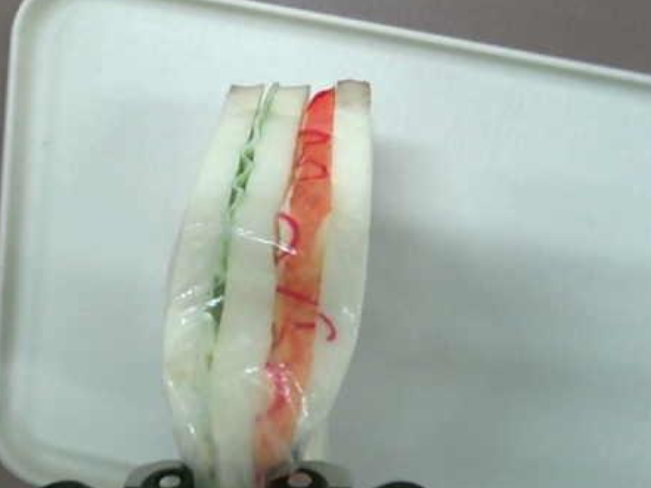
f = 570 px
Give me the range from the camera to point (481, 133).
Approximately 10.4 inches.
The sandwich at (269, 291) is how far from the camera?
Its depth is about 5.2 inches.
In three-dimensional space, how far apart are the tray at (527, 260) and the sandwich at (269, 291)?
I get 7.1 inches.
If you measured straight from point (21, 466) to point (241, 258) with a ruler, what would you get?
~10.2 inches
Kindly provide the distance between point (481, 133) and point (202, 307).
I get 7.0 inches.
